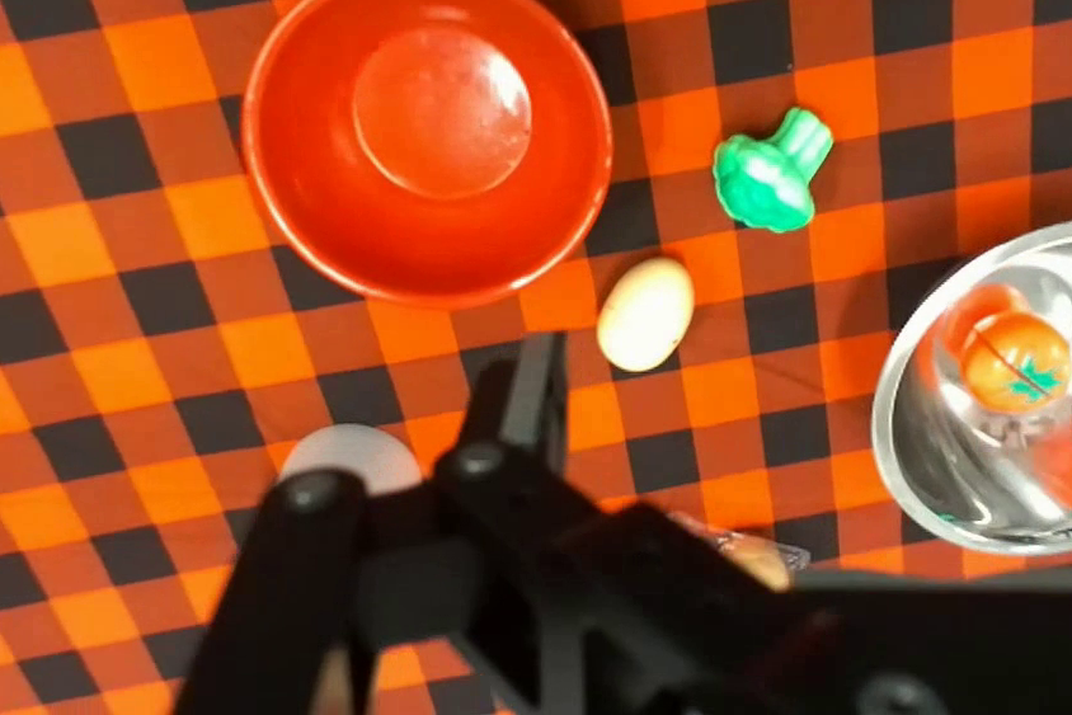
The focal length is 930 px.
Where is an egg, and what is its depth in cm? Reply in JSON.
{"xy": [645, 314], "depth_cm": 47.8}
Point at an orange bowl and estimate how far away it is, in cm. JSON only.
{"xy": [424, 111], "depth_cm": 46.4}
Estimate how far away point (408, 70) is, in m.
0.455
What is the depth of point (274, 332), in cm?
51.0
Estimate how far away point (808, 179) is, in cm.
46.2
